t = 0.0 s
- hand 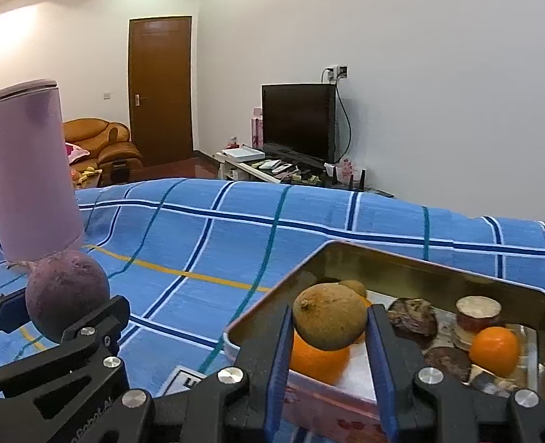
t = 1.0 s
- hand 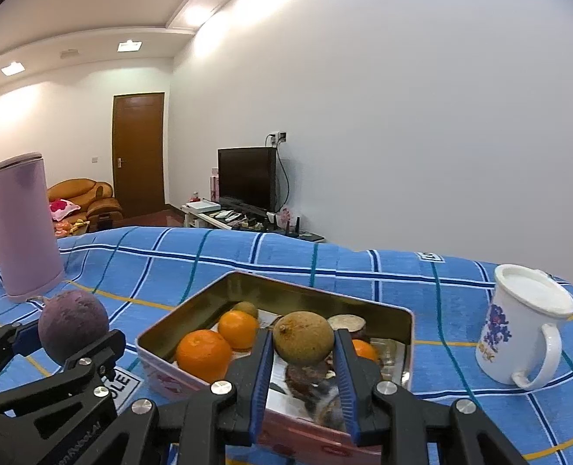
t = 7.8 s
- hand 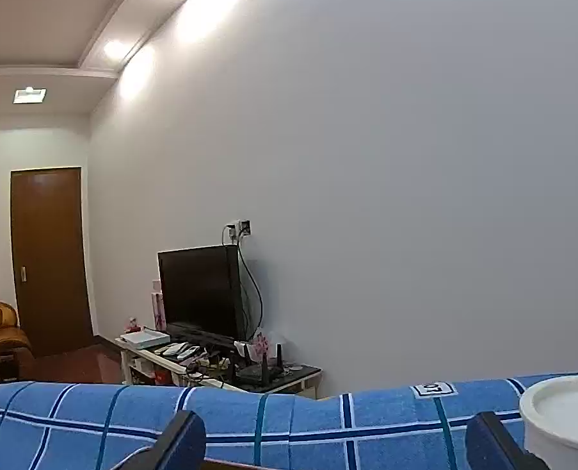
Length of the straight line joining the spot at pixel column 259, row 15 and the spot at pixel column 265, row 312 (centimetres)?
Estimated: 158 centimeters.
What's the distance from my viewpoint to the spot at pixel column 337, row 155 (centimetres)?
Somewhere near 154 centimeters.
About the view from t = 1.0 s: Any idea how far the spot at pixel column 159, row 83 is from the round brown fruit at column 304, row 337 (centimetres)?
Estimated: 500 centimeters.
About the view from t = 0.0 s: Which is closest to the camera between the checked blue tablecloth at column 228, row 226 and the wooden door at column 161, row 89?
The checked blue tablecloth is nearer the lens.
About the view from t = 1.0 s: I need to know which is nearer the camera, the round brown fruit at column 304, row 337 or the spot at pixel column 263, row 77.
The round brown fruit at column 304, row 337 sits closer.
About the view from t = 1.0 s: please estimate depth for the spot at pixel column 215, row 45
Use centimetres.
Around 248 centimeters.
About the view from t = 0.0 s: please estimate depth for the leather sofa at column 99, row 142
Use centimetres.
Approximately 330 centimeters.
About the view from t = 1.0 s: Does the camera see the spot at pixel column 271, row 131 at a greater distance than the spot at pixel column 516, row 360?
yes
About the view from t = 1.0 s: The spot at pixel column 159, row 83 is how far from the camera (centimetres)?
Estimated at 371 centimeters.
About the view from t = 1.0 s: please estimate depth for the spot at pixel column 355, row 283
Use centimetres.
30 centimeters, roughly.
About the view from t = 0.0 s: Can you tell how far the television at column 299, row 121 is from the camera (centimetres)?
Roughly 192 centimeters from the viewpoint.
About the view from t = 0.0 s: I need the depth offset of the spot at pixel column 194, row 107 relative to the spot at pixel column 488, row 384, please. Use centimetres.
The spot at pixel column 194, row 107 sits 421 centimeters further back.
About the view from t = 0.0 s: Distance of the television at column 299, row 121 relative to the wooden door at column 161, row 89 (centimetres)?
The distance is about 300 centimeters.
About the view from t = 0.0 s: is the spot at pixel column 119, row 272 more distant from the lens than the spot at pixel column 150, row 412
yes
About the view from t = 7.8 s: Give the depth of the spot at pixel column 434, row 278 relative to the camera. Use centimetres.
Estimated at 123 centimeters.
